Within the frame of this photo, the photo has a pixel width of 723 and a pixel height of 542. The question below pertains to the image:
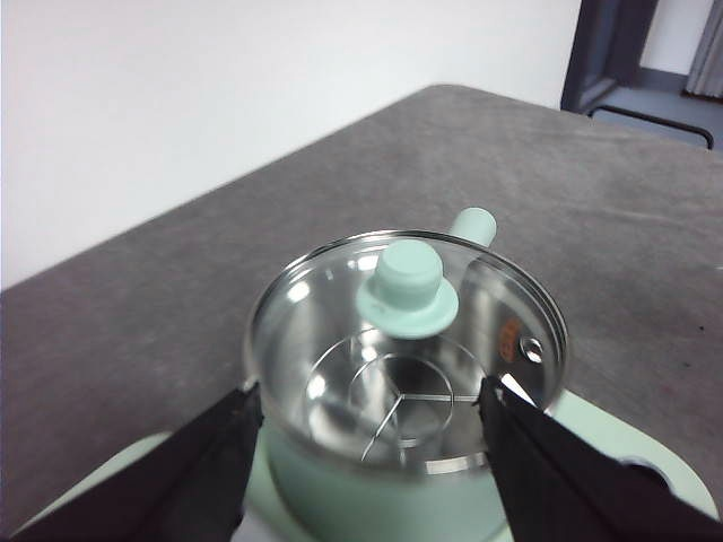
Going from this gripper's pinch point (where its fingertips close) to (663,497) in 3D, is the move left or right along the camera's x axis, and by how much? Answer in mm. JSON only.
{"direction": "right", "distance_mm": 41}

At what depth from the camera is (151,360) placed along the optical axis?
1.411 feet

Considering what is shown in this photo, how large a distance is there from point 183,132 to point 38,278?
215 millimetres

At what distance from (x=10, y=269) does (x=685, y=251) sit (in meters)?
0.683

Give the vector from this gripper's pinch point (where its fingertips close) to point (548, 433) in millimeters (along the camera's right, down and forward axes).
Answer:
(30, -1, -32)

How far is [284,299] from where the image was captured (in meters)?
0.275

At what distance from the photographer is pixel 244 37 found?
594 millimetres

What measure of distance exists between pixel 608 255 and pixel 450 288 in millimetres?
354

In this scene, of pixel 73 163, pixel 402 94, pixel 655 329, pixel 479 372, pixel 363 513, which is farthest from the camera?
pixel 402 94

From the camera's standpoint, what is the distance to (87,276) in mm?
518

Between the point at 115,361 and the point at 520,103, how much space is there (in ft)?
2.362

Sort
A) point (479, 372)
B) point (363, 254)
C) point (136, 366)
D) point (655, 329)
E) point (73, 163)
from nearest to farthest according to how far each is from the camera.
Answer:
point (479, 372), point (363, 254), point (136, 366), point (655, 329), point (73, 163)

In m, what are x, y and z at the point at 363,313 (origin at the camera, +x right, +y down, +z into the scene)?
(-0.003, 0.020, 0.243)

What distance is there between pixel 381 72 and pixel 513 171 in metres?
0.280

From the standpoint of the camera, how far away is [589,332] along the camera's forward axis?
452mm

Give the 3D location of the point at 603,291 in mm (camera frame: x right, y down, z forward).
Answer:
(223, 20, 493)

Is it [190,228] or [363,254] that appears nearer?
[363,254]

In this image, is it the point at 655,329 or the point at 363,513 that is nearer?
the point at 363,513

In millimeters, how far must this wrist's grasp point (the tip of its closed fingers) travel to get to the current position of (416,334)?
111

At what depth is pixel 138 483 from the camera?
0.079 meters

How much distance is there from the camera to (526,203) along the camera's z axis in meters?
0.615

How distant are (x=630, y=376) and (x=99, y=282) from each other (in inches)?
19.34

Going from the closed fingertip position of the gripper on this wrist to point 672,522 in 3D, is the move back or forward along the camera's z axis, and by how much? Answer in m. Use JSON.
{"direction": "back", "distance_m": 0.056}

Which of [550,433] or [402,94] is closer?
[550,433]

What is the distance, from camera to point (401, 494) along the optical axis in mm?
206

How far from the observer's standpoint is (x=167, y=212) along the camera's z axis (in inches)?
23.88

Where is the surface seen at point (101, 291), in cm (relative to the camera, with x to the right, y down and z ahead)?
(-26.0, 2.0, 49.9)
